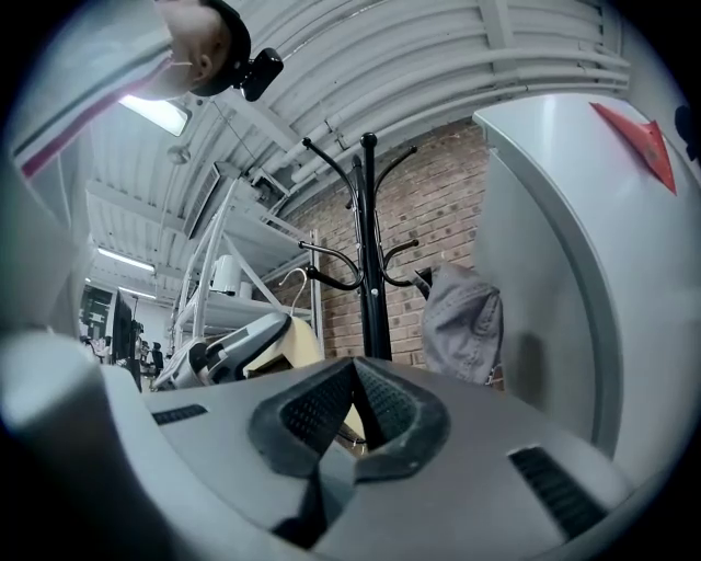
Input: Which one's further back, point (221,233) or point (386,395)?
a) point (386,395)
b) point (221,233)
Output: b)
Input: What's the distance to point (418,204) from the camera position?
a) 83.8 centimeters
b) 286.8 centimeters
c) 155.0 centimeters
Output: a)
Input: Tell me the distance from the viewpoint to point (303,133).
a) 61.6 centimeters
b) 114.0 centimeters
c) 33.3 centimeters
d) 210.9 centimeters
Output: b)
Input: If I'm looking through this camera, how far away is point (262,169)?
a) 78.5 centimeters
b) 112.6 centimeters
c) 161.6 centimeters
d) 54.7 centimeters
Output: b)
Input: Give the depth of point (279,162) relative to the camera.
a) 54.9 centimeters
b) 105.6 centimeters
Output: b)
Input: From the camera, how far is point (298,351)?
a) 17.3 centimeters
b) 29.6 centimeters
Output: a)
